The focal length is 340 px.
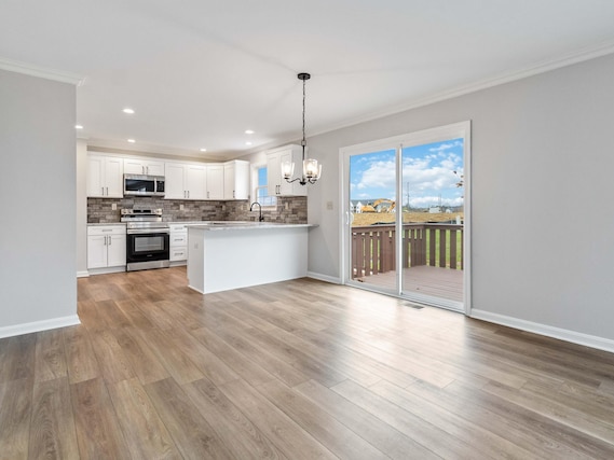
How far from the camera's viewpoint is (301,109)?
454cm

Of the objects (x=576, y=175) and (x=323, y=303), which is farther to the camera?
(x=323, y=303)

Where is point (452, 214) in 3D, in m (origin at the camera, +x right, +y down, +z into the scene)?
(1.70, -0.18, 3.99)

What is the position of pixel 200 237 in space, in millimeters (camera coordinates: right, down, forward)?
(-1526, 109, 4821)

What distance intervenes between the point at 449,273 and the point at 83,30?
14.1 feet

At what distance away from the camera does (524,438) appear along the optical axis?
68.3 inches

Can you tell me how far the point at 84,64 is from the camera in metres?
3.11

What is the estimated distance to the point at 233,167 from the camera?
7.50 meters

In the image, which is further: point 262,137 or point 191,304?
point 262,137

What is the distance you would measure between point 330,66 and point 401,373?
107 inches

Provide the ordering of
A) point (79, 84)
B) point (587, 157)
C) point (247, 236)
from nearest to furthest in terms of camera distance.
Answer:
point (587, 157) → point (79, 84) → point (247, 236)

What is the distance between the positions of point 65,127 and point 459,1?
141 inches

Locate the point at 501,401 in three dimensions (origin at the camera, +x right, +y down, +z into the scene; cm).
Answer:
(117, 104, 207)

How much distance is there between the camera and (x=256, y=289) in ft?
16.4

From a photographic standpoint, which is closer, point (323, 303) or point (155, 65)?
point (155, 65)

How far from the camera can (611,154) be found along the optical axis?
111 inches

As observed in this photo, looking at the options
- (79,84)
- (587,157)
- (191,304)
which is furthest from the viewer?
(191,304)

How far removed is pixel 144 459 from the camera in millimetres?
1556

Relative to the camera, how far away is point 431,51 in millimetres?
2937

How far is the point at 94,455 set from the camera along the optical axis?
5.19 ft

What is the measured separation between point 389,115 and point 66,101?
12.1 feet

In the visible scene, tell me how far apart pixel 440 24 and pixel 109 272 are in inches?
257

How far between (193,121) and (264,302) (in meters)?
2.91
